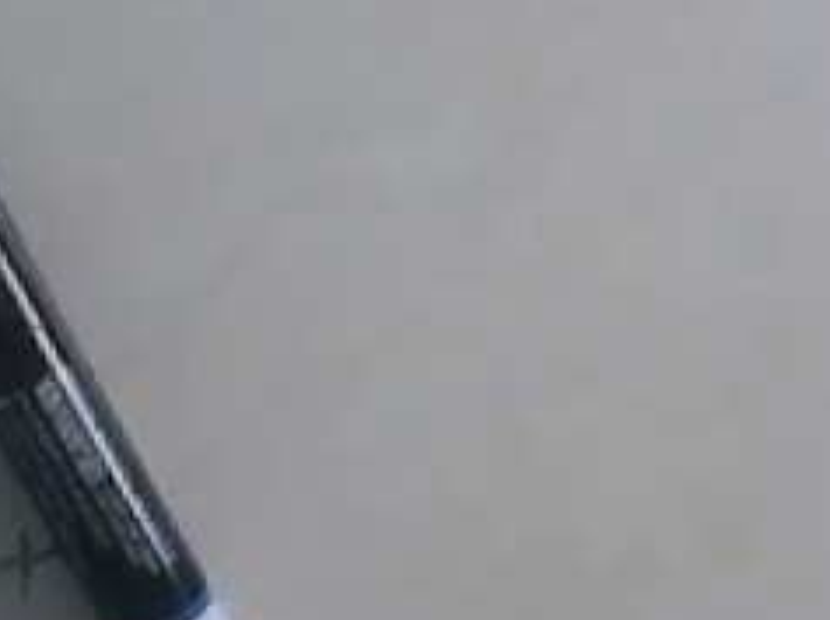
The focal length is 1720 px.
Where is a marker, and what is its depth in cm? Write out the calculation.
Location: (117, 555)
Opposite edges: (85, 592), (184, 539)
Size in the image = sqrt((184 - 85)**2 + (592 - 539)**2) = 112 px
Actual size ~ 1.4 cm
Depth = focal length * actual size / size in the image = 1720 * 1.4 / 112 = 21.5 cm
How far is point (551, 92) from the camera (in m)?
0.264
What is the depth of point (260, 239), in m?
0.247
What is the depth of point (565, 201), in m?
0.268
